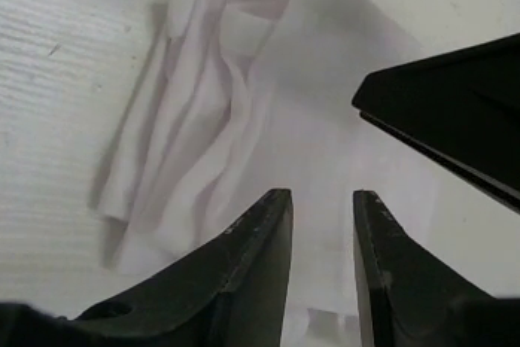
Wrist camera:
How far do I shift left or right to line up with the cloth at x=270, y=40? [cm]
left by 2.6 centimeters
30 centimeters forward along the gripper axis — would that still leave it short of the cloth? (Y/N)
N
